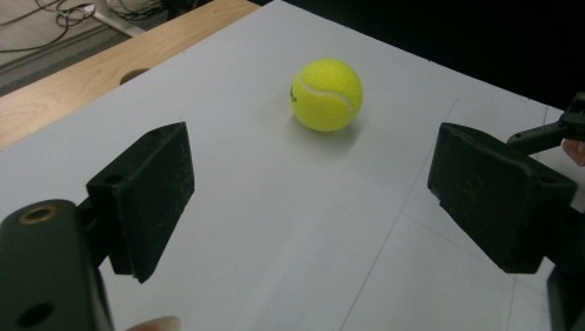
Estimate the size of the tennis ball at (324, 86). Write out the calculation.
True size ≈ 6.2 cm
Endpoints: (319, 59), (333, 130)
Size in pixels = √((333 − 319)² + (130 − 59)²) = 72 px
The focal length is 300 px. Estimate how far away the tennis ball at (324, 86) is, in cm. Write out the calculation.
Depth = focal length × true size / size in pixels = 300 × 6.2 / 72 = 25.8 cm
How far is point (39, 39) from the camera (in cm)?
148.9
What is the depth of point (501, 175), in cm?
7.3
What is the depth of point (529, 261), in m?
0.072
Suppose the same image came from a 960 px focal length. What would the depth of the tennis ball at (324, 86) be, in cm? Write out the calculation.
Depth = focal length × true size / size in pixels = 960 × 6.2 / 72 = 82.7 cm
